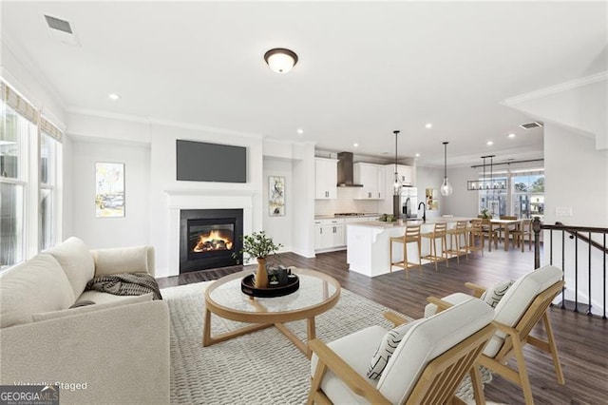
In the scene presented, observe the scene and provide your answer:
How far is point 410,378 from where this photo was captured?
1.02 metres

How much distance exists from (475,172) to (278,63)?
9.73m

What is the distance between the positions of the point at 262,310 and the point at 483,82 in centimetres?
346

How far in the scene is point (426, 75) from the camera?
2.88 m

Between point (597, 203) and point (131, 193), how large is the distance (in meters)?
7.05

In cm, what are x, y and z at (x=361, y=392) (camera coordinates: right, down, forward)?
(24, 80, 110)

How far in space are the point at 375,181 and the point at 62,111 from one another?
7.09 meters

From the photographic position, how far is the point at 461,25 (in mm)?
2039

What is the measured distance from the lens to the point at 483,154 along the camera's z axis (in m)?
7.55

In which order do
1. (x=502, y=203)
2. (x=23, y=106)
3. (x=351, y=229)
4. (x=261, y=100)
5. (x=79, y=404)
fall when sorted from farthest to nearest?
(x=502, y=203) → (x=351, y=229) → (x=261, y=100) → (x=23, y=106) → (x=79, y=404)

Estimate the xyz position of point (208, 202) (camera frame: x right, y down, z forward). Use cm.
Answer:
(-184, 1, 500)

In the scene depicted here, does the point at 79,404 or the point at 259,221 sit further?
the point at 259,221

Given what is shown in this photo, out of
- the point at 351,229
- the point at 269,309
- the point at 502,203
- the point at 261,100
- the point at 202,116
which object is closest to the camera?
the point at 269,309

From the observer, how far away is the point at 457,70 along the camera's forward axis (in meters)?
2.77

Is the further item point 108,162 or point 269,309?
point 108,162

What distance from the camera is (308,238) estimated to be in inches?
248

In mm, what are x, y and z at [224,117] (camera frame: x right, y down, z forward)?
(-1333, -1429, 4371)

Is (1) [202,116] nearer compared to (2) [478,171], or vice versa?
(1) [202,116]

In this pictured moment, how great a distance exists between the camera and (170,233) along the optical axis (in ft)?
15.3

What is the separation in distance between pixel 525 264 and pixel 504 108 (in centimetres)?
339

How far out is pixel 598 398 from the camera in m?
1.75

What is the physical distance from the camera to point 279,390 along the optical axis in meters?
1.85

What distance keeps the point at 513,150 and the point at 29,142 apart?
970cm
